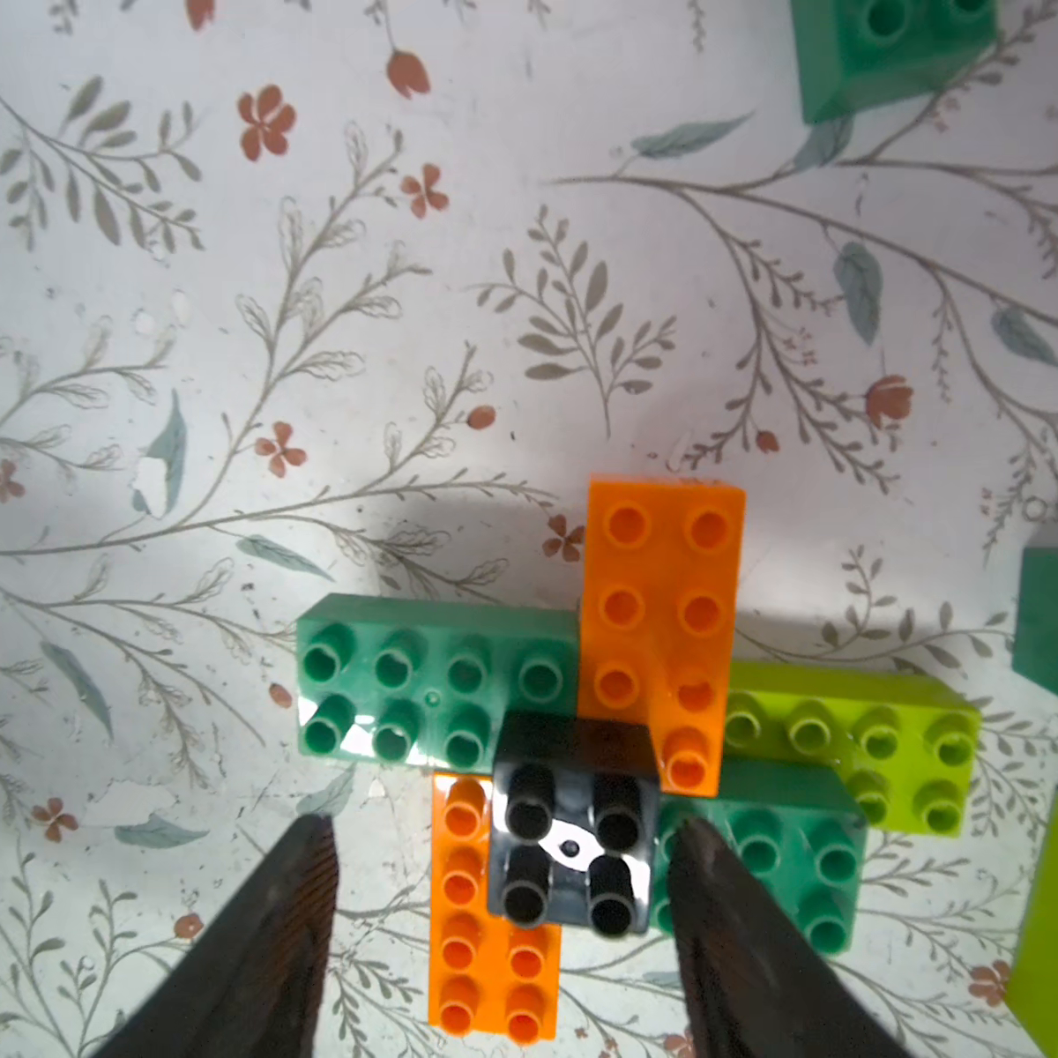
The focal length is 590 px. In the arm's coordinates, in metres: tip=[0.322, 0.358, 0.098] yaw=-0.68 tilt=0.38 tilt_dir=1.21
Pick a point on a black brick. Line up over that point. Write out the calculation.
Black brick: pixel (569, 842)
Going straight down, the gripper lands at: (513, 817)
Gap right in the image: about 0.010 m
Gap up in the image: about -0.005 m
Image right, in the arm's axes = (cos(yaw), sin(yaw)) = (cos(-0.68), sin(-0.68)) = (0.778, -0.629)
Image up, in the arm's axes = (-sin(yaw), cos(yaw)) = (0.629, 0.778)
Move = gap right * image right + gap up * image up = 0.010 * (0.778, -0.629) + (-0.005) * (0.629, 0.778) = (0.005, -0.010) m
Goal = tip + move = (0.322, 0.358) + (0.005, -0.010) = (0.327, 0.348) m
Length of the move = sqrt(0.005^2 + (-0.010)^2) = 0.011 m
Already lined up (within 0.02 m)? 0.011 < 0.02, so yes
